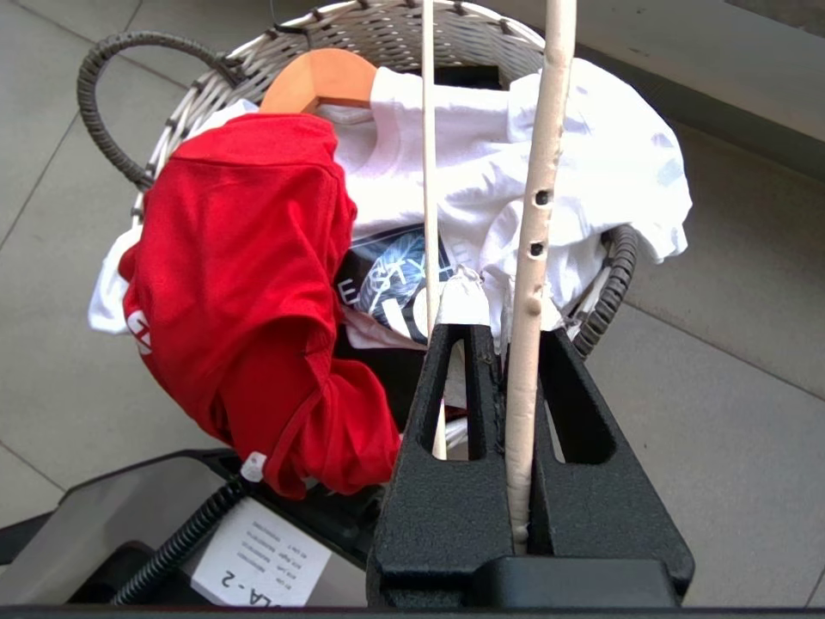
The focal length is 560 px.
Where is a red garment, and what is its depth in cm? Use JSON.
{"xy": [228, 267], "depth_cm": 32.7}
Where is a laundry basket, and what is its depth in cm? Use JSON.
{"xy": [365, 27], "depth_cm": 43.9}
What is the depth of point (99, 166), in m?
0.85
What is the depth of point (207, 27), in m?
0.85
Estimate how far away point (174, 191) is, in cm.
34.2
